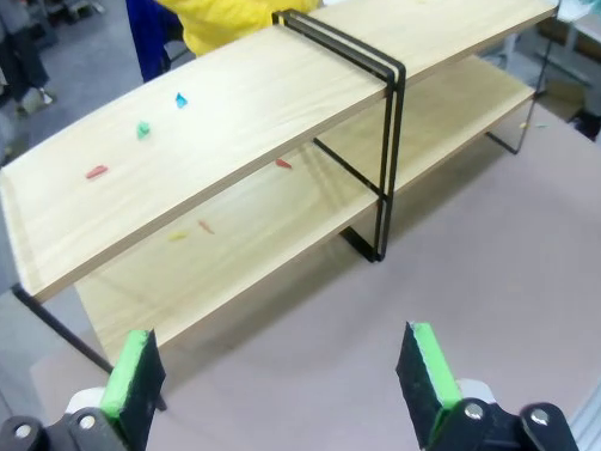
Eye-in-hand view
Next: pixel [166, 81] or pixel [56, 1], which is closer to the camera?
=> Pixel [166, 81] is the nearer one.
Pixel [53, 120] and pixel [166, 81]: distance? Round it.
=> The distance is about 8 ft.
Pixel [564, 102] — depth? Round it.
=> Approximately 7 ft.
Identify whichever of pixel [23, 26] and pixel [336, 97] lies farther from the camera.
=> The more distant is pixel [23, 26].
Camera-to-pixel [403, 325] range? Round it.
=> 2 ft, roughly.
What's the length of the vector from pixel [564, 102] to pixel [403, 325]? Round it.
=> Just about 7 ft.
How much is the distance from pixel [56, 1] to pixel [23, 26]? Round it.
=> approx 5 ft
